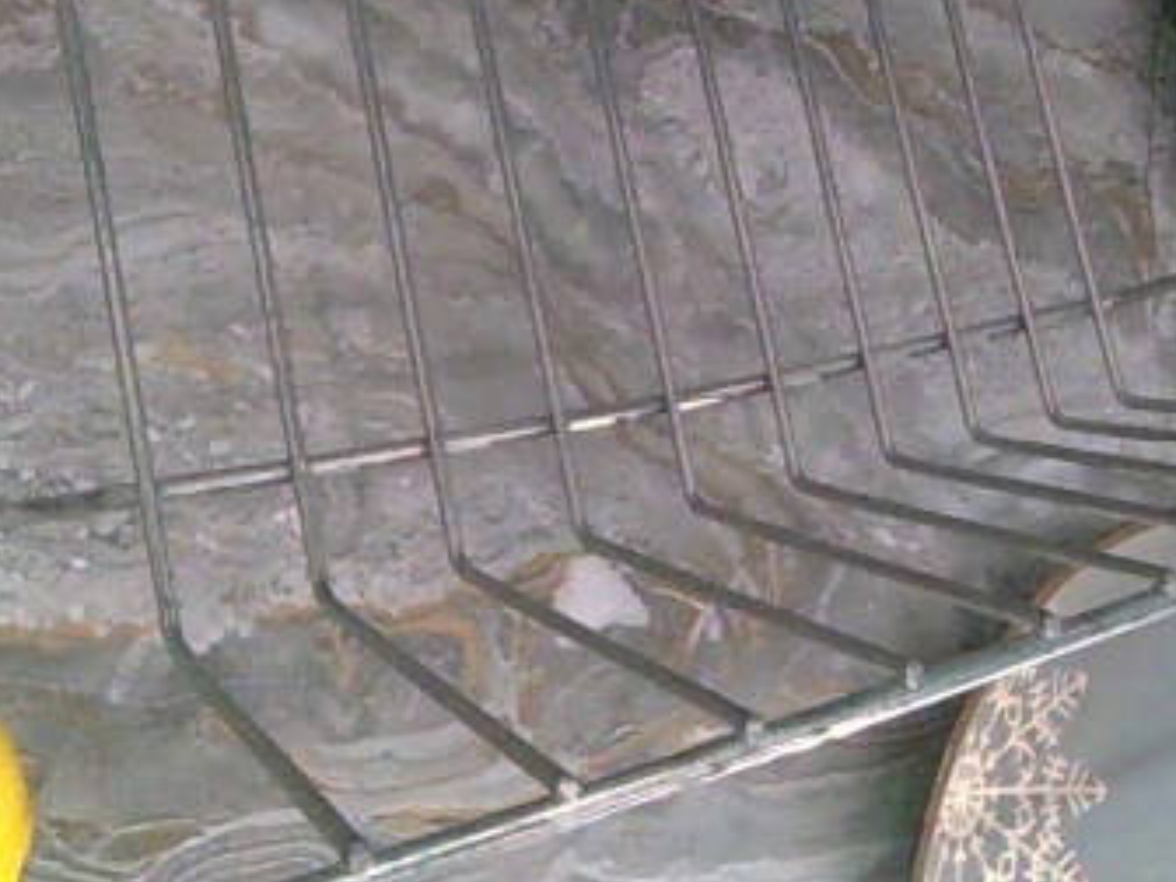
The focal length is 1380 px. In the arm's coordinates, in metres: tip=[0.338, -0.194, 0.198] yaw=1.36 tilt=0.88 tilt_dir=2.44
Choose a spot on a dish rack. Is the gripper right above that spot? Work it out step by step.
Dish rack: pixel (894, 351)
Spot straight below the gripper: (208, 735)
Offset right in the image ≈ 0.144 m
Offset up in the image ≈ 0.085 m
Image right, in the arm's axes = (cos(yaw), sin(yaw)) = (cos(1.36), sin(1.36)) = (0.209, 0.978)
Image up, in the arm's axes = (-sin(yaw), cos(yaw)) = (-0.978, 0.209)
Move = offset right × image right + offset up × image up = 0.144 × (0.209, 0.978) + 0.085 × (-0.978, 0.209) = (-0.053, 0.159) m
Goal = tip + move = (0.338, -0.194) + (-0.053, 0.159) = (0.285, -0.035) m
Length of the move = √((-0.053)² + 0.159²) = 0.168 m
Lined up (within 0.02 m)? 0.168 ≥ 0.02, so no
